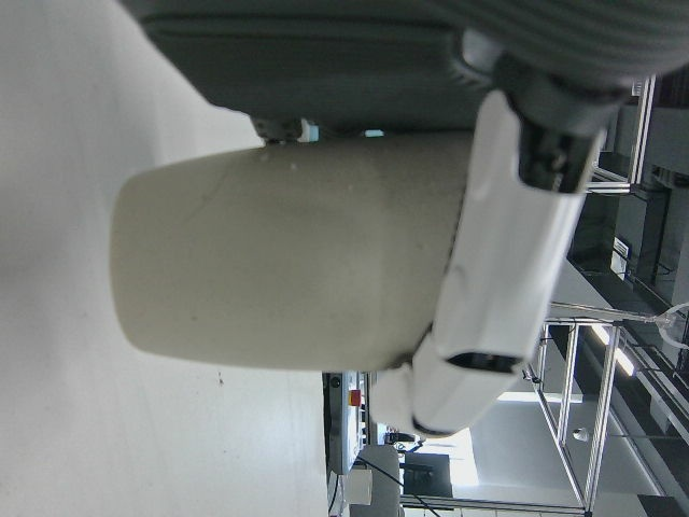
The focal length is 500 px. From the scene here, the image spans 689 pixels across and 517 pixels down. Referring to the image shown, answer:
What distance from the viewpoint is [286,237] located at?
0.131m

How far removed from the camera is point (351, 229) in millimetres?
129

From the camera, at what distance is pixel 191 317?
13.6 centimetres

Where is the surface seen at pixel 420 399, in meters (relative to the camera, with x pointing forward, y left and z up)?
(0.130, -0.019, -0.037)

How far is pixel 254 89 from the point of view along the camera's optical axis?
11.6cm

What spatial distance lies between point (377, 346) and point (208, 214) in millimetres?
58

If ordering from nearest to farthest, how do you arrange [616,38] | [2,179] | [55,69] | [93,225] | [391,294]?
[616,38]
[391,294]
[2,179]
[55,69]
[93,225]

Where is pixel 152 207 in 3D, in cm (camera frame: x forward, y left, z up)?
(14.2, 5.5, 1.4)

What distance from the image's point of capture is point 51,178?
18.1cm

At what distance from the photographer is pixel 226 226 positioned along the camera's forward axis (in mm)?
134

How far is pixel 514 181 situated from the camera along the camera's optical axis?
96 millimetres

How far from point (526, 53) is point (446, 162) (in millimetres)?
44

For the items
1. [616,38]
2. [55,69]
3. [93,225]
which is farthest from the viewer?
[93,225]

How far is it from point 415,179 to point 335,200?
0.84 inches

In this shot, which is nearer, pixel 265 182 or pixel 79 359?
pixel 265 182

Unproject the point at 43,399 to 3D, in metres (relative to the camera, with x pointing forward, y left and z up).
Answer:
(0.178, 0.109, -0.051)

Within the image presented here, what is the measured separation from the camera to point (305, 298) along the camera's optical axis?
13.1 cm

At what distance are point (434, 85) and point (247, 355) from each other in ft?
0.311

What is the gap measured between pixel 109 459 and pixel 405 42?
21.3 centimetres

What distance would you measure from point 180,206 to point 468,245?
80 mm

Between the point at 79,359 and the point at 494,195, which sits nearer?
the point at 494,195

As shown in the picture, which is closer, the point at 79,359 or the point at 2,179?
the point at 2,179

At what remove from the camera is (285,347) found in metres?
0.139
